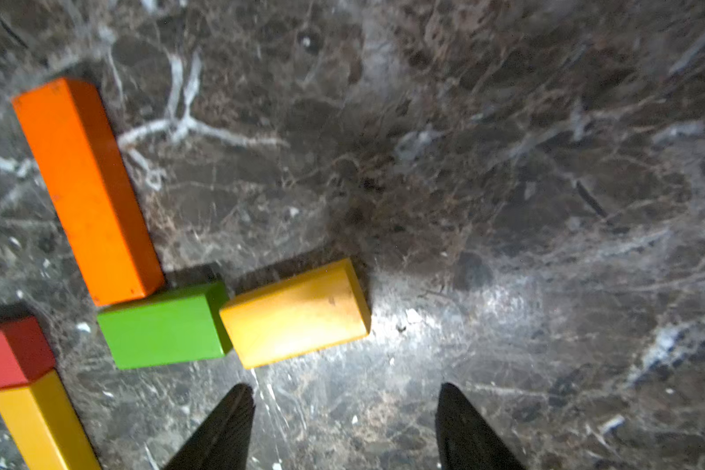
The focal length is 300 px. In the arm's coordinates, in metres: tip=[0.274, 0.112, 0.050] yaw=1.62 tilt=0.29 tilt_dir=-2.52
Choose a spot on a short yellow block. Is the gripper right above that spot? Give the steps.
Short yellow block: at (306, 313)
Spot straight below the gripper: (354, 341)
Offset right in the picture ≈ -0.020 m
Offset up in the picture ≈ 0.010 m
Picture right, in the arm's axes = (cos(yaw), sin(yaw)) = (cos(1.62), sin(1.62)) = (-0.049, 0.999)
Picture up, in the arm's axes = (-sin(yaw), cos(yaw)) = (-0.999, -0.049)
Move = offset right × picture right + offset up × picture up = -0.020 × (-0.049, 0.999) + 0.010 × (-0.999, -0.049) = (-0.009, -0.020) m
Target = tip + move = (0.274, 0.112) + (-0.009, -0.020) = (0.265, 0.092) m
Length of the move = √((-0.009)² + (-0.020)²) = 0.022 m
Lined up (within 0.02 m)? 0.022 ≥ 0.02, so no
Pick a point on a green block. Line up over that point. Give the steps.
Green block: at (165, 328)
Spot straight below the gripper: (354, 341)
Offset right in the picture ≈ -0.087 m
Offset up in the picture ≈ -0.003 m
Picture right, in the arm's axes = (cos(yaw), sin(yaw)) = (cos(1.62), sin(1.62)) = (-0.049, 0.999)
Picture up, in the arm's axes = (-sin(yaw), cos(yaw)) = (-0.999, -0.049)
Move = offset right × picture right + offset up × picture up = -0.087 × (-0.049, 0.999) + (-0.003) × (-0.999, -0.049) = (0.007, -0.087) m
Target = tip + move = (0.274, 0.112) + (0.007, -0.087) = (0.281, 0.025) m
Length of the move = √(0.007² + (-0.087)²) = 0.087 m
Lined up before moving (within 0.02 m)? 0.087 ≥ 0.02, so no
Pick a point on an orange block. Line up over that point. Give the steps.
Orange block: at (62, 117)
Spot straight below the gripper: (354, 341)
Offset right in the picture ≈ -0.121 m
Offset up in the picture ≈ 0.083 m
Picture right, in the arm's axes = (cos(yaw), sin(yaw)) = (cos(1.62), sin(1.62)) = (-0.049, 0.999)
Picture up, in the arm's axes = (-sin(yaw), cos(yaw)) = (-0.999, -0.049)
Move = offset right × picture right + offset up × picture up = -0.121 × (-0.049, 0.999) + 0.083 × (-0.999, -0.049) = (-0.077, -0.125) m
Target = tip + move = (0.274, 0.112) + (-0.077, -0.125) = (0.197, -0.013) m
Length of the move = √((-0.077)² + (-0.125)²) = 0.147 m
Lined up before moving (within 0.02 m)? 0.147 ≥ 0.02, so no
